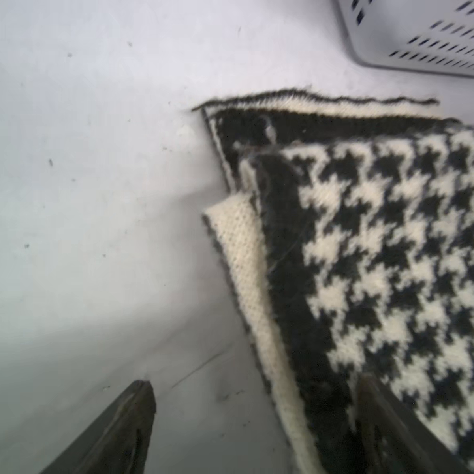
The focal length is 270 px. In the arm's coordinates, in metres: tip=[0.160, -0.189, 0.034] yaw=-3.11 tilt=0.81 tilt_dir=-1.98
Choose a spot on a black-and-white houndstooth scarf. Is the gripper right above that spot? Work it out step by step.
Black-and-white houndstooth scarf: at (399, 221)
Spot straight below the gripper: (221, 373)
Offset right in the picture ≈ 0.072 m
Offset up in the picture ≈ 0.061 m
Picture right, in the arm's axes = (cos(yaw), sin(yaw)) = (cos(-3.11), sin(-3.11)) = (-1.000, -0.032)
Picture up, in the arm's axes = (-sin(yaw), cos(yaw)) = (0.032, -1.000)
Move = offset right × picture right + offset up × picture up = 0.072 × (-1.000, -0.032) + 0.061 × (0.032, -1.000) = (-0.070, -0.063) m
New position = tip + move = (0.160, -0.189) + (-0.070, -0.063) = (0.090, -0.252) m
Length of the move = √((-0.070)² + (-0.063)²) = 0.094 m
Lined up (within 0.02 m)? 0.094 ≥ 0.02, so no
